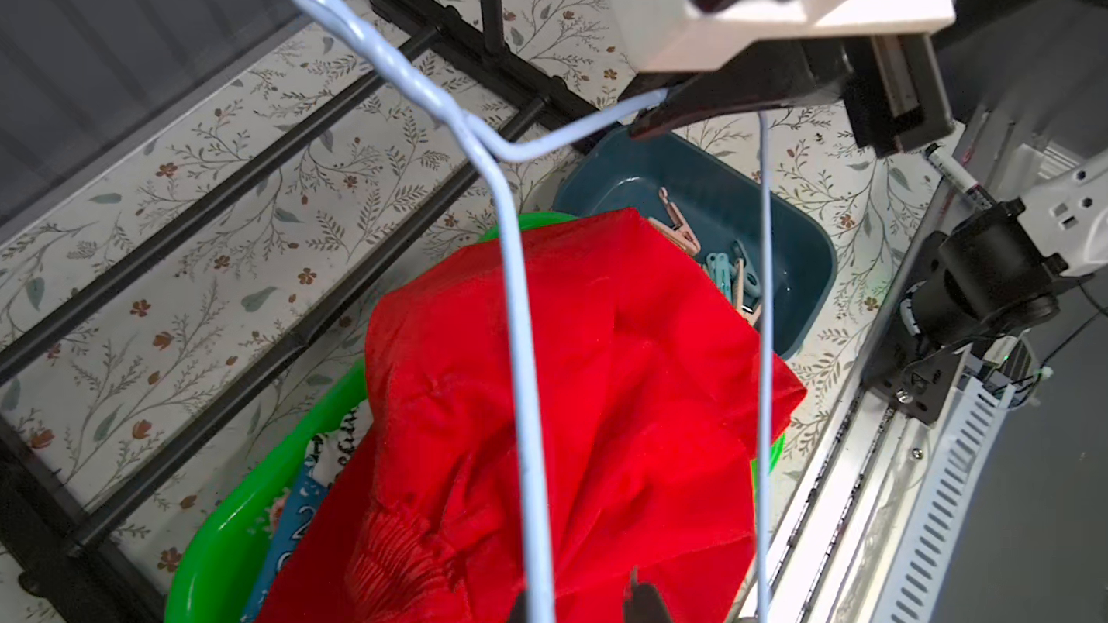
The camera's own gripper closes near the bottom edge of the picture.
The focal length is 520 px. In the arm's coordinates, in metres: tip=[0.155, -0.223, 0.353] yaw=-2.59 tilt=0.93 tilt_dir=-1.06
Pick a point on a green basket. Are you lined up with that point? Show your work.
Green basket: at (195, 578)
Spot straight below the gripper: (564, 601)
Offset right in the picture ~ -0.213 m
Offset up in the picture ~ 0.010 m
Picture right, in the arm's axes = (cos(yaw), sin(yaw)) = (cos(-2.59), sin(-2.59)) = (-0.852, -0.524)
Picture up, in the arm's axes = (-sin(yaw), cos(yaw)) = (0.524, -0.852)
Move = offset right * picture right + offset up * picture up = -0.213 * (-0.852, -0.524) + 0.010 * (0.524, -0.852) = (0.187, 0.103) m
New position = tip + move = (0.155, -0.223) + (0.187, 0.103) = (0.342, -0.120) m
Distance to move = sqrt(0.187**2 + 0.103**2) = 0.213 m
Lined up (within 0.02 m)? 0.213 >= 0.02, so no
